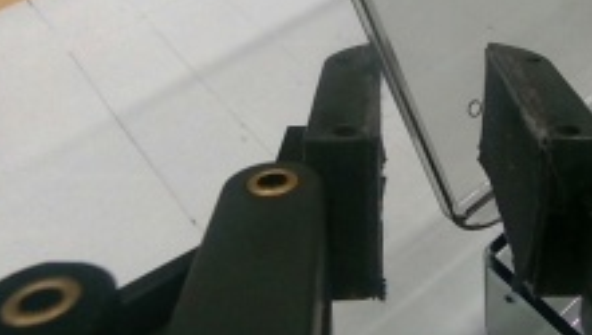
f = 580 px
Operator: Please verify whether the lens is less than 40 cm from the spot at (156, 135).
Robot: yes
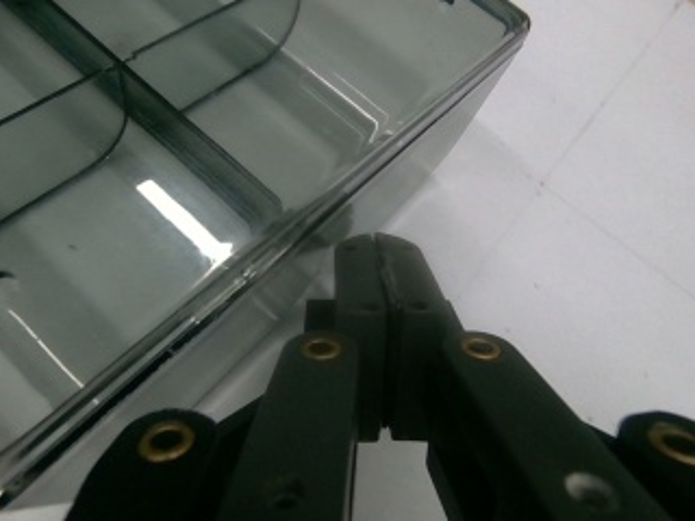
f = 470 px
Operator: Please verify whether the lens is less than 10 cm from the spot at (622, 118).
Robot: no
